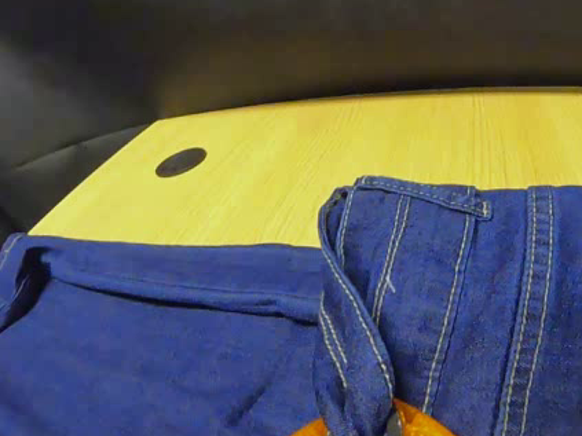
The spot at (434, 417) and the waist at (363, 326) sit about 4.2 cm from each other.
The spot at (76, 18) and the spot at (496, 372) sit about 49.2 cm from each other.
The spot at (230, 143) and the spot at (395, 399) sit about 28.5 cm from each other.
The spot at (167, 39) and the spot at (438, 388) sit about 40.8 cm from each other.
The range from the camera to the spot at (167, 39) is 39.0 cm.
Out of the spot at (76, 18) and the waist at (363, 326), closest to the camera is the waist at (363, 326).
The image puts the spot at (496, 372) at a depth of 12.6 cm.
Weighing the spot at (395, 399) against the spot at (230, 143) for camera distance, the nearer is the spot at (395, 399).
